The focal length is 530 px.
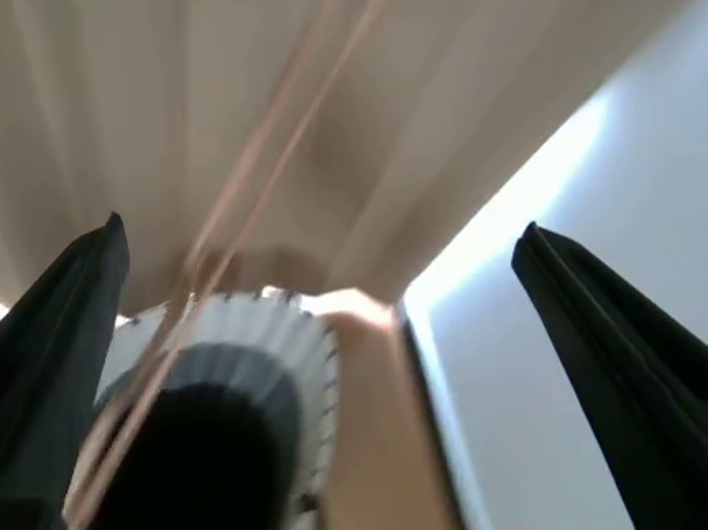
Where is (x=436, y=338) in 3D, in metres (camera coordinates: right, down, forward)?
(0.178, 0.164, 1.213)

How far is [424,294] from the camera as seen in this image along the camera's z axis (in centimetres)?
124.5

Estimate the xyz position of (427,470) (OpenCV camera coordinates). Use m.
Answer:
(0.161, 0.456, 1.212)

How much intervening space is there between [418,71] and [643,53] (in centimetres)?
29.1

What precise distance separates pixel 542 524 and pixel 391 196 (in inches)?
24.26

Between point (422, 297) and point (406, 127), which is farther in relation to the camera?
point (422, 297)

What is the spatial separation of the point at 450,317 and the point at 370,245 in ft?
0.75

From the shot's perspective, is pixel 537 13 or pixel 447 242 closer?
pixel 537 13

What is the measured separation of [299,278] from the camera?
1149 millimetres

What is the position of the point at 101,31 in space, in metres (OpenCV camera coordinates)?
(-0.239, -0.222, 0.482)

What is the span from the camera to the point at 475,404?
3.614 ft

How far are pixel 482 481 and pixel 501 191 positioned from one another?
22.35 inches

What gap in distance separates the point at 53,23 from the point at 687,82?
706mm

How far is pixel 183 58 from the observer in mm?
547

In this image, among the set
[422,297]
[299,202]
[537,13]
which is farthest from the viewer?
[422,297]

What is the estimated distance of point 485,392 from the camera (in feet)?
3.52

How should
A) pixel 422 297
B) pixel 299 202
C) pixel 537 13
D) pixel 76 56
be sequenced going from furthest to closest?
pixel 422 297
pixel 299 202
pixel 537 13
pixel 76 56

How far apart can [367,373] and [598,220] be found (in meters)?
0.64

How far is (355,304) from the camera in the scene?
1331mm

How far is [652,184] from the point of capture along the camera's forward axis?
0.74m

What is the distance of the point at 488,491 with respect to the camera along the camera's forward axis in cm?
107.5

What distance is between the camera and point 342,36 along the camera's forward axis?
1.943 ft

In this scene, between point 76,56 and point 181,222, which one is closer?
point 76,56
